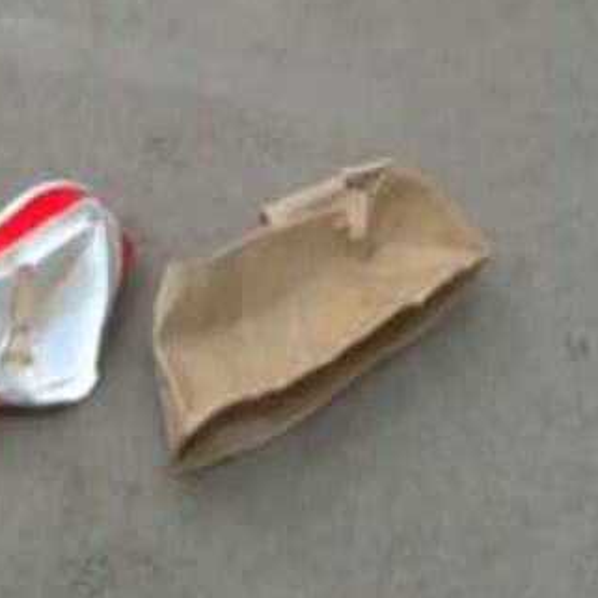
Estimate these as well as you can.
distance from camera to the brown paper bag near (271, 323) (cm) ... 49.7
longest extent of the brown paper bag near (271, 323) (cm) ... 19.3
